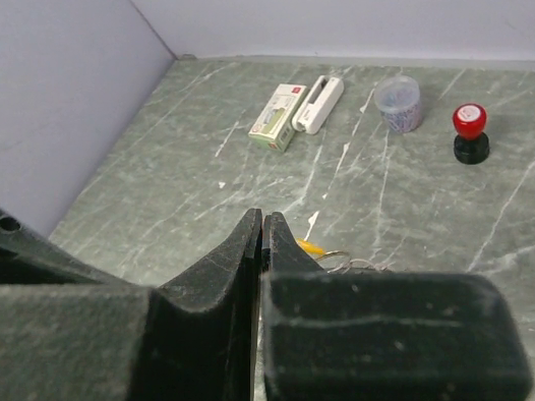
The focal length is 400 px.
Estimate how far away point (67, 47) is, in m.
0.754
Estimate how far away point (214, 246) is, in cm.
58.4
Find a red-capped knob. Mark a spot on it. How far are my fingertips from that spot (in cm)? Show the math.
Where the fingertips would meet: pixel (272, 215), depth ≈ 14.9 cm
Red-capped knob: pixel (469, 117), depth ≈ 44.6 cm
Ahead = object depth − fingertip depth = 44.6 − 14.9 = 29.7 cm
Right of the fingertips ≈ 21.4 cm
Down from the fingertips ≈ -7.6 cm
Distance = √(ahead² + right² + down²) = √(29.7² + 21.4² + (-7.6)²) = 37.4 cm
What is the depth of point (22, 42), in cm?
69.0
